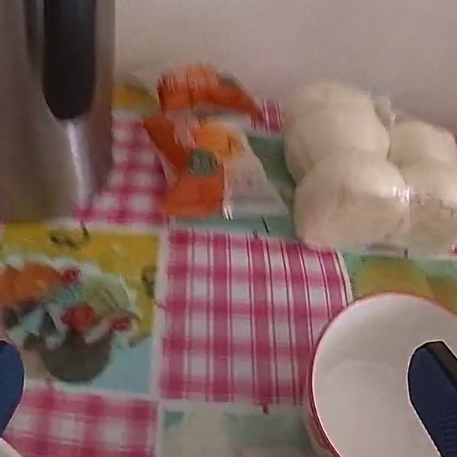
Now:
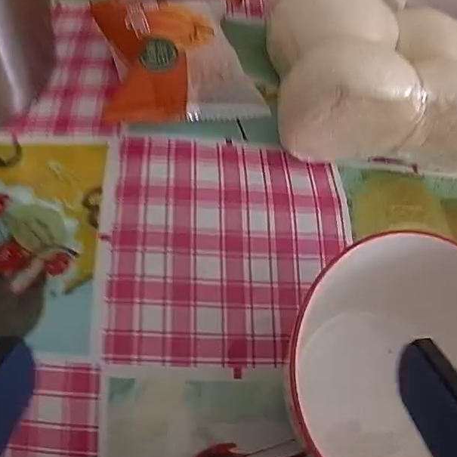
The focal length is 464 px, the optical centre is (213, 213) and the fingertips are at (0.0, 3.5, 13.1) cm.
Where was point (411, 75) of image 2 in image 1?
[398, 177]
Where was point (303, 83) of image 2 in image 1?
[314, 187]
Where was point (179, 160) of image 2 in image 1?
[216, 247]
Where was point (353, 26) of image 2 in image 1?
[353, 140]
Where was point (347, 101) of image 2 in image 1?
[348, 201]
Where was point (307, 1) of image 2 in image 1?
[316, 121]
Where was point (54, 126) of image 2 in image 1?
[115, 217]
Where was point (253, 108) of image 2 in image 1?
[275, 208]
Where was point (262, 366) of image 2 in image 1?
[285, 403]
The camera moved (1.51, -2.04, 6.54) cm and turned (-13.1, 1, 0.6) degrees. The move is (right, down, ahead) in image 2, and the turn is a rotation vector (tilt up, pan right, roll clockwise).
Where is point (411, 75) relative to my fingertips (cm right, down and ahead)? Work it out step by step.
In image 1: (398, 177)
Lens distortion: too large to triangulate
Depth by eye ~ 21.9 cm
Right of the camera ~ 10.4 cm
Down from the camera ~ -7.2 cm
From the fingertips = (right, down, depth) - fingertips = (10.4, -7.2, 21.9) - (0.0, 3.5, 13.1) = (10.4, -10.7, 8.8) cm
Would the fingertips close on that exact spot? no
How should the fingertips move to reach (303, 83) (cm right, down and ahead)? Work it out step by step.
In image 1: (314, 187)
Lens distortion: small
With the camera's turn undone = (314, 187) rotated by (13.1, -1, -0.6) degrees = (309, 76)
Disparity in y = 76 - 83 = -7 px, too small to triangulate
Depth by eye ~ 22.5 cm
Right of the camera ~ 4.6 cm
Down from the camera ~ -6.5 cm
From the fingertips = (right, down, depth) - fingertips = (4.6, -6.5, 22.5) - (0.0, 3.5, 13.1) = (4.6, -10.0, 9.4) cm
Would the fingertips close on that exact spot? no
